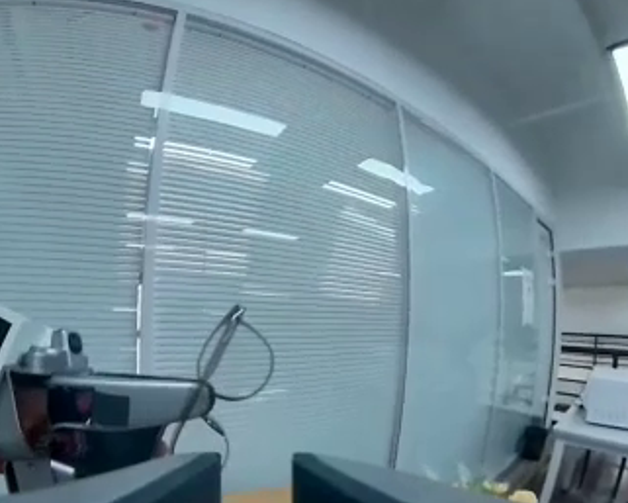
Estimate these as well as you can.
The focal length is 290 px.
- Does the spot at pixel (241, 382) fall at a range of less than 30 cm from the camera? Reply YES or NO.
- NO
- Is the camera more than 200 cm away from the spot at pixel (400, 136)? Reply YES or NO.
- NO
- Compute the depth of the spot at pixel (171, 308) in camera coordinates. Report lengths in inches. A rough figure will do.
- 29 in
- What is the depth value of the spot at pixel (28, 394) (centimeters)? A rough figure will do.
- 11 cm
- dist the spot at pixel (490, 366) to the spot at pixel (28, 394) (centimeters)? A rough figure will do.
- 235 cm
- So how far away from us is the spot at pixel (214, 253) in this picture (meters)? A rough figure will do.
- 0.85 m
